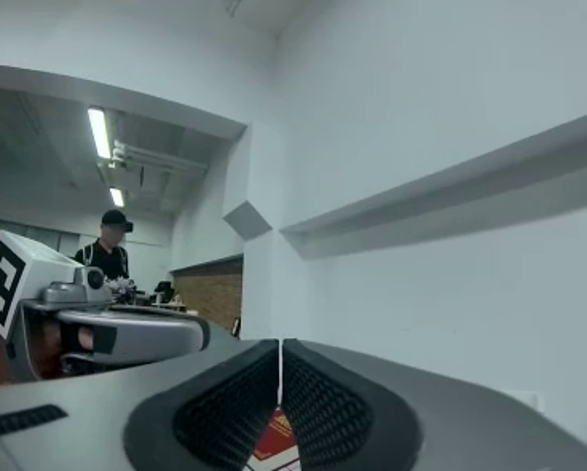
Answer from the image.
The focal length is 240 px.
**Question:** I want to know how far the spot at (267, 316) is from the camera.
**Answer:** Approx. 1272 mm.

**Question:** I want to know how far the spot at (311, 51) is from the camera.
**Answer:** Approx. 1290 mm.

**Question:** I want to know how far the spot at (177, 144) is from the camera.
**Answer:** Approx. 3226 mm.

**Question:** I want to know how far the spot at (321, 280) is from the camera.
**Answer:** Approx. 1199 mm.

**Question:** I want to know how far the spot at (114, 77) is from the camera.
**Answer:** Approx. 1042 mm.

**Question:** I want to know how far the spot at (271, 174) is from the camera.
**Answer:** Approx. 1394 mm.

